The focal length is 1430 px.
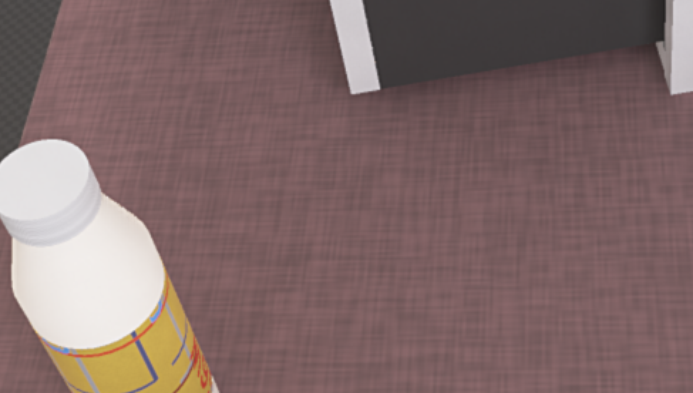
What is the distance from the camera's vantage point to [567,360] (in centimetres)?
51.2

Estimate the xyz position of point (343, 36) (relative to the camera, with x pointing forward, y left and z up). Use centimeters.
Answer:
(56.4, 0.1, 6.3)

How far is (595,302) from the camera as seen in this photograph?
0.53 metres

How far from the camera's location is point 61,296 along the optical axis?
1.410ft

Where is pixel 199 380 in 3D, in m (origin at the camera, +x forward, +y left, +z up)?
(0.495, 0.051, -0.064)

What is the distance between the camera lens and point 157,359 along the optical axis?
0.46m

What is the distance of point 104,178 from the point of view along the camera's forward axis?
0.60 metres

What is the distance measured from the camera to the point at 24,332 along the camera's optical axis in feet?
1.83

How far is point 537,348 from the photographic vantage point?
51.7 centimetres

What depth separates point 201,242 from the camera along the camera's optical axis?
22.50 inches

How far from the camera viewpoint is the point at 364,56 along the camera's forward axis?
0.57 m
